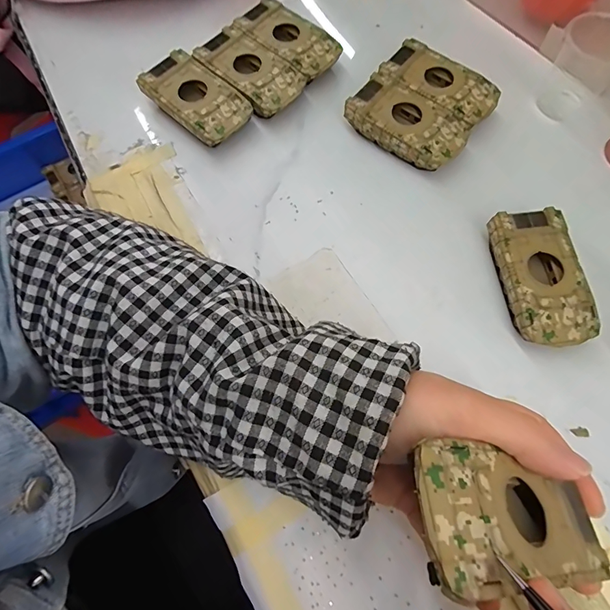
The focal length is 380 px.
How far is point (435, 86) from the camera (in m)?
0.32
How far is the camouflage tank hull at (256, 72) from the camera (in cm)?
33.8
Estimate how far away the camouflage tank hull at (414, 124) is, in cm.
31.8
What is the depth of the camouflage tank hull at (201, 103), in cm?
32.8
